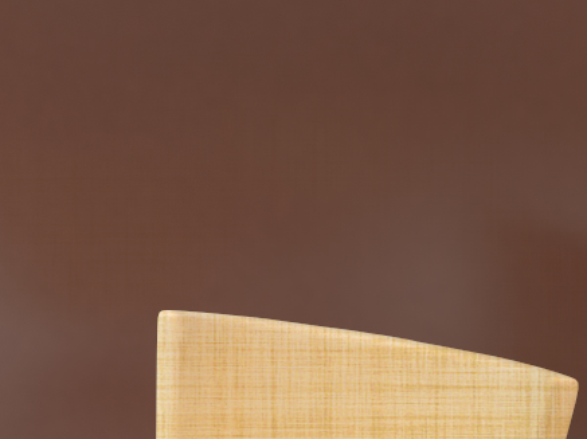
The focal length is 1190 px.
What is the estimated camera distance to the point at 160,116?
313 centimetres

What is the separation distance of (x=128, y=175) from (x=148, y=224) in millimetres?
142

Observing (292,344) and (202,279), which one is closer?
(292,344)

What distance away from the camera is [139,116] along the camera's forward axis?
124 inches

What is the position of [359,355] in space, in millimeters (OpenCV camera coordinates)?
(120, 248, 2180)

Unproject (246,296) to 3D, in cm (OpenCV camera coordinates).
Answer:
(-12, 20, 310)

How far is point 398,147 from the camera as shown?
9.50ft

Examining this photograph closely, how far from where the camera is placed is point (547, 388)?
1908 millimetres

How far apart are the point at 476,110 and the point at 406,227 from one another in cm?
32

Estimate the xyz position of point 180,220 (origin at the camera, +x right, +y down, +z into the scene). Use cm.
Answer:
(-30, 0, 314)

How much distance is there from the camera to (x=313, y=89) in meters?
2.96

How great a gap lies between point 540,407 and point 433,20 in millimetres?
1187

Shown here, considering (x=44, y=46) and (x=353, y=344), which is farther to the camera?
(x=44, y=46)

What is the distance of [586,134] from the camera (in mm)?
2704

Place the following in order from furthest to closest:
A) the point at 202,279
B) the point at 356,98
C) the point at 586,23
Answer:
the point at 202,279 > the point at 356,98 > the point at 586,23

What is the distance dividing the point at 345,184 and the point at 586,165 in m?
0.58

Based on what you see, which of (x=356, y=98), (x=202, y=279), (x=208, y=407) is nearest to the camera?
(x=208, y=407)

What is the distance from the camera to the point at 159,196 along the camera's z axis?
3157 mm

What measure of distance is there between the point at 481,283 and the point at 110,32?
1.16 metres

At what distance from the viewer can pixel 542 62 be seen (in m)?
2.73

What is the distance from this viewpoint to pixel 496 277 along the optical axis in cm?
283

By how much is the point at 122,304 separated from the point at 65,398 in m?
0.35

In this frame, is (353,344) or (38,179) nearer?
(353,344)
